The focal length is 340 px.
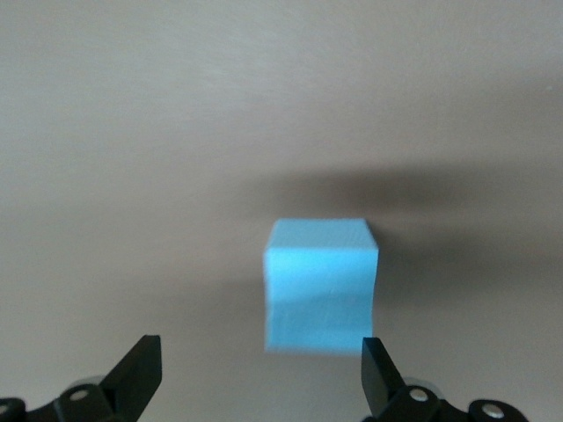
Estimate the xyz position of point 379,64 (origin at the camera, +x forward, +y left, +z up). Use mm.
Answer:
(203, -57, 90)

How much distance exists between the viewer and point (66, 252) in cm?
25.6

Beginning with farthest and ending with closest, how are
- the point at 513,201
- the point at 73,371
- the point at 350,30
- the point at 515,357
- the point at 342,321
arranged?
the point at 73,371 → the point at 515,357 → the point at 513,201 → the point at 350,30 → the point at 342,321

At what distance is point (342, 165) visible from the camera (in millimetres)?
222

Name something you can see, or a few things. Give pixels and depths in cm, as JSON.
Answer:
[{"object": "blue block", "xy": [320, 284], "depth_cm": 16.5}]

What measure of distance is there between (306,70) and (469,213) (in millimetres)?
141

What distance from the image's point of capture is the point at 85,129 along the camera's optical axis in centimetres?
22.6

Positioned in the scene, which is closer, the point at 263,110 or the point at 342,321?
the point at 342,321

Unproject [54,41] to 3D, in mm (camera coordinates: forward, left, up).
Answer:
(211, 143, 108)

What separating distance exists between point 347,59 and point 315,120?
0.040m

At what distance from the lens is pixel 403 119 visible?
21.1cm

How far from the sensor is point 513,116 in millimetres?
206

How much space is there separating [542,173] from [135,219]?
0.274 metres

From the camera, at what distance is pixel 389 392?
4.41 inches

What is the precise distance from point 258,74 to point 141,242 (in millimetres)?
144

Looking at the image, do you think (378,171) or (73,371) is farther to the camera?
(73,371)

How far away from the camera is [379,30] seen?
19.7 centimetres

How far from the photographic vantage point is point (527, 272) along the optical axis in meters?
0.235
